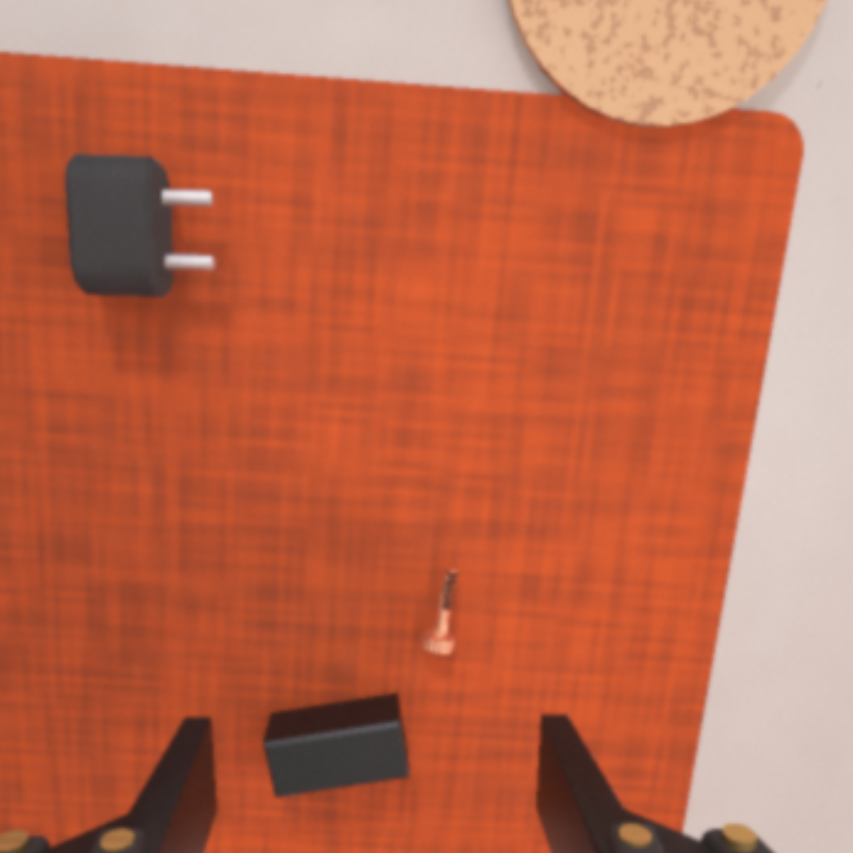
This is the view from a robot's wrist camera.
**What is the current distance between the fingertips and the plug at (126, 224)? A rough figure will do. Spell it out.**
one hundred seventy-four millimetres

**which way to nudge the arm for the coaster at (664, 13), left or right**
right

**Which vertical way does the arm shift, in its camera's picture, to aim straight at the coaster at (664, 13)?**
up

